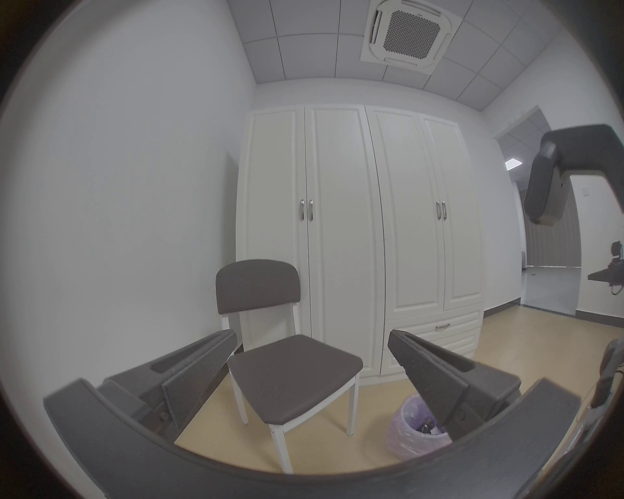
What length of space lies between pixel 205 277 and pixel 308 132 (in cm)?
105.3

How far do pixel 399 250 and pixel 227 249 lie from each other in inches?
44.53

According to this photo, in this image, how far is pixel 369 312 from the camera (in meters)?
0.834

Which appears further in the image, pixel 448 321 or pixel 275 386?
pixel 448 321

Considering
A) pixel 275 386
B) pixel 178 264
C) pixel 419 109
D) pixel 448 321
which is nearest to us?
pixel 275 386

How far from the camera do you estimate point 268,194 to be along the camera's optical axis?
2.862 ft

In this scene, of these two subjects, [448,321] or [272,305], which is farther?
[448,321]

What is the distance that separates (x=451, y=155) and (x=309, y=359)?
1.444 m

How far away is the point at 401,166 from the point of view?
850mm

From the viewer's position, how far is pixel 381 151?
0.857m

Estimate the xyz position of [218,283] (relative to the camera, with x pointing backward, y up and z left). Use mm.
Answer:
(-573, -124, 339)

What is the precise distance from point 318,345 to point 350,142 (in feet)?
3.502

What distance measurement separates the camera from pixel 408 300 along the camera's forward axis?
828 millimetres

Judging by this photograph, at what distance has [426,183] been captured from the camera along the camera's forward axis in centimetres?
84.1

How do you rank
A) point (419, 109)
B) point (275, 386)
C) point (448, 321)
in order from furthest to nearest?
point (419, 109), point (448, 321), point (275, 386)

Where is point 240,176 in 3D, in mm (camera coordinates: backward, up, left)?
(-881, 425, 403)

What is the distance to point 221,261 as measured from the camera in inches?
42.64

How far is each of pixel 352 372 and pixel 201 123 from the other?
1426 millimetres

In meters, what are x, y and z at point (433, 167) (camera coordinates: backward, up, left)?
(-0.841, 0.516, -0.770)

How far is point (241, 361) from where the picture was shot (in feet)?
1.683

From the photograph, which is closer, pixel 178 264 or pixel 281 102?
pixel 178 264

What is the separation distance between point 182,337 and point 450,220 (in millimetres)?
1598

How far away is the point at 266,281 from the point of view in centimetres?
69.8
